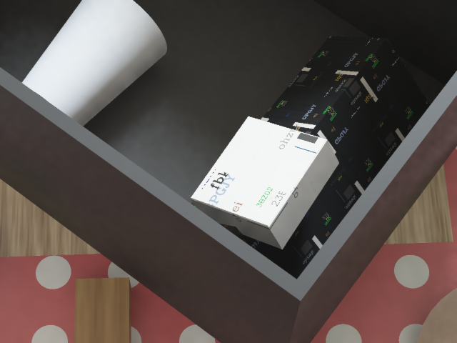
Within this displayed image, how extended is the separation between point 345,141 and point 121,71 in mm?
187

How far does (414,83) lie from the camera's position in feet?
2.96

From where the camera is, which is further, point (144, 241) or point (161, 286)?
point (161, 286)

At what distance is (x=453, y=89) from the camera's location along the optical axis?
2.397 feet

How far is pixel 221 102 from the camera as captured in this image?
966 mm

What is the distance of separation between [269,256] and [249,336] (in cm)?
6.1

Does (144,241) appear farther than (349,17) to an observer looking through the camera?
No

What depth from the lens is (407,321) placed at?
898 millimetres

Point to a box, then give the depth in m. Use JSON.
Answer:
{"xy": [265, 181], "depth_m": 0.807}

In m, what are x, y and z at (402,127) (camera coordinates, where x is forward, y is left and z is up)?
(0.902, -0.135, 0.034)

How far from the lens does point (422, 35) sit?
0.94m

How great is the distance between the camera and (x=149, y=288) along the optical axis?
2.952 ft

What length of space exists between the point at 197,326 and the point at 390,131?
0.21 metres

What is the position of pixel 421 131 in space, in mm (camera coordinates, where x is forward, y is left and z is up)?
(719, -120, 25)

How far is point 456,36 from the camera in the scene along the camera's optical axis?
0.91 m

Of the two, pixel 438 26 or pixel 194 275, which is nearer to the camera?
pixel 194 275

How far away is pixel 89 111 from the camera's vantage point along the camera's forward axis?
0.91 m

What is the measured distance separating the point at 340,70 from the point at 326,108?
0.142 ft
